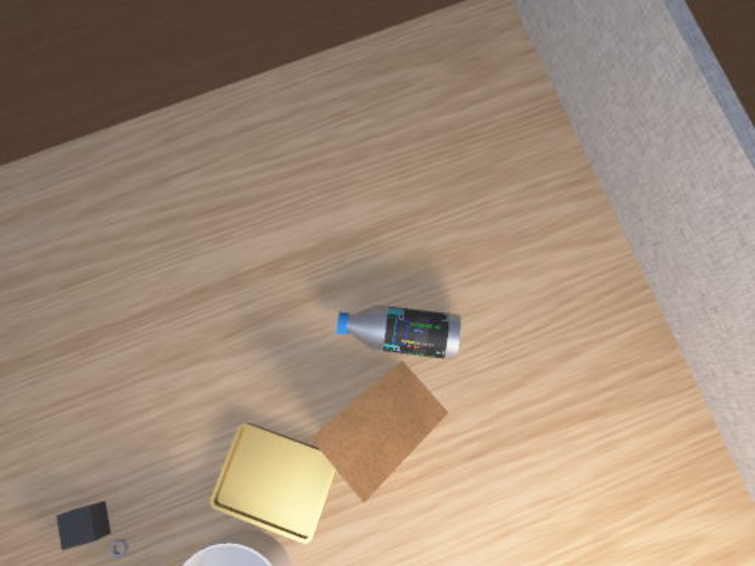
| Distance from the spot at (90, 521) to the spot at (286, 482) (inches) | 9.8 inches |
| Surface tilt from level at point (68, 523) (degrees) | 0° |
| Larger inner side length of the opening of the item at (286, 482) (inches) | 5.2 inches |
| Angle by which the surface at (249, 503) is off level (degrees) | 1° |
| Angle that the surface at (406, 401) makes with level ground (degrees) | 40° |
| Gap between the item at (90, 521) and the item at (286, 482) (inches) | 5.7 inches |
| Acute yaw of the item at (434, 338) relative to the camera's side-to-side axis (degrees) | 7° |
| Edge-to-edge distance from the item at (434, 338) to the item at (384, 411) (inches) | 0.7 inches |
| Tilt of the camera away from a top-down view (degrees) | 11° |
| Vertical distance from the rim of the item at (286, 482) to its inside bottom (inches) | 0.7 inches |
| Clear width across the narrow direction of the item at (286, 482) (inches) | 4.1 inches |
